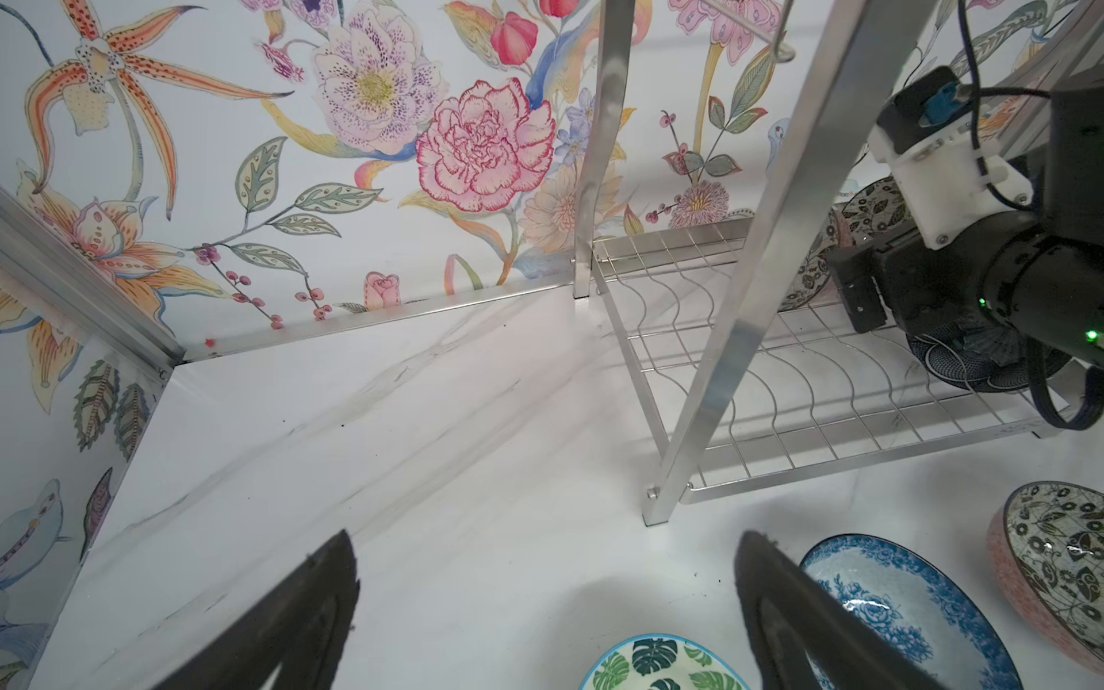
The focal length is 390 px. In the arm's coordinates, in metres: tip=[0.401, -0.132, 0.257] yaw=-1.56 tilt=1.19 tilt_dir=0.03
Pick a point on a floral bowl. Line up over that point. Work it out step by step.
Floral bowl: pixel (887, 585)
Spot straight below the gripper: (559, 656)
Offset right in the picture ≈ 0.234 m
Offset up in the picture ≈ 0.032 m
Picture right, in the arm's axes = (cos(yaw), sin(yaw)) = (cos(-1.56), sin(-1.56)) = (0.011, -1.000)
Picture up, in the arm's axes = (-sin(yaw), cos(yaw)) = (1.000, 0.011)
Move = offset right × picture right + offset up × picture up = 0.234 × (0.011, -1.000) + 0.032 × (1.000, 0.011) = (0.035, -0.234) m
New position = tip + move = (0.401, -0.132) + (0.035, -0.234) = (0.436, -0.366) m
Distance to move = √(0.035² + (-0.234)²) = 0.237 m
Lined up before the move (within 0.02 m)? 0.237 ≥ 0.02, so no
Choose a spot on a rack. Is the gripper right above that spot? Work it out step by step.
Rack: pixel (776, 432)
Spot straight below the gripper: (559, 656)
Offset right in the picture ≈ 0.216 m
Offset up in the picture ≈ 0.159 m
Picture right, in the arm's axes = (cos(yaw), sin(yaw)) = (cos(-1.56), sin(-1.56)) = (0.011, -1.000)
Picture up, in the arm's axes = (-sin(yaw), cos(yaw)) = (1.000, 0.011)
Move = offset right × picture right + offset up × picture up = 0.216 × (0.011, -1.000) + 0.159 × (1.000, 0.011) = (0.161, -0.214) m
New position = tip + move = (0.401, -0.132) + (0.161, -0.214) = (0.562, -0.346) m
Distance to move = √(0.161² + (-0.214)²) = 0.268 m
Lined up (within 0.02 m)? 0.268 ≥ 0.02, so no
